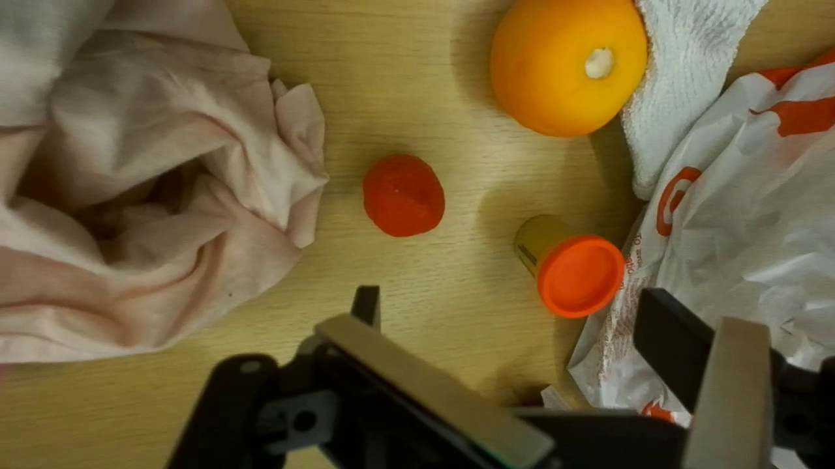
Operator: Estimate the camera's range to the orange fruit located at 567,65. Measure in inches. Reply in plain English.
Robot: Estimated at 8 inches.
Operator: Distance, the orange lid located at 580,277 to the crumpled pale pink cloth located at 196,227 in inches? Reply in plain English.
Robot: Best guess: 8 inches.
Operator: Does the red ball located at 404,195 fit in 0.9 inches of space side to side? Answer yes or no.
Robot: No
Operator: What's the camera's distance to the crumpled pale pink cloth located at 196,227 in inches? Reply in plain English.
Robot: Estimated at 8 inches.
